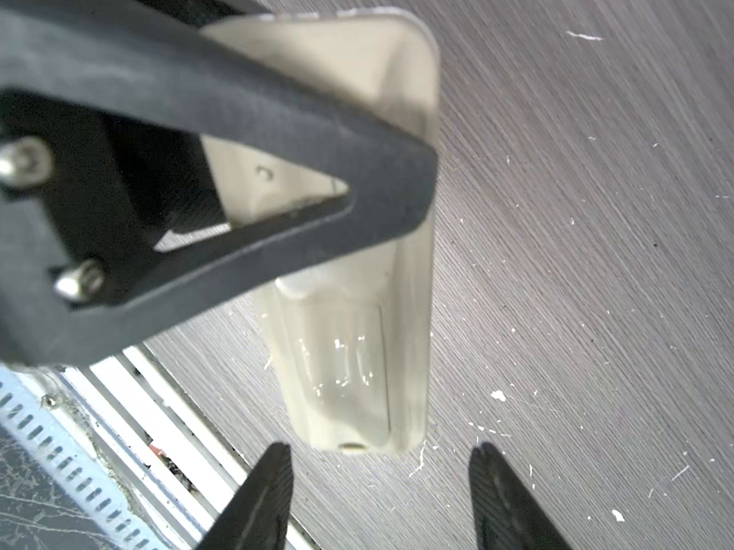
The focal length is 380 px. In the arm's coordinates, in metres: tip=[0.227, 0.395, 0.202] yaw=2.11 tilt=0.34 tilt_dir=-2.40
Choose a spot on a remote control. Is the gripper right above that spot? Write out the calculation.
Remote control: pixel (369, 359)
Spot straight below the gripper: (382, 419)
Error right in the image ≈ -0.003 m
Error up in the image ≈ 0.020 m
Image right, in the arm's axes = (cos(yaw), sin(yaw)) = (cos(2.11), sin(2.11)) = (-0.513, 0.858)
Image up, in the arm's axes = (-sin(yaw), cos(yaw)) = (-0.858, -0.513)
Move = error right × image right + error up × image up = -0.003 × (-0.513, 0.858) + 0.020 × (-0.858, -0.513) = (-0.016, -0.013) m
New position = tip + move = (0.227, 0.395) + (-0.016, -0.013) = (0.211, 0.382) m
Length of the move = √((-0.016)² + (-0.013)²) = 0.021 m
Lined up (within 0.02 m)? 0.021 ≥ 0.02, so no
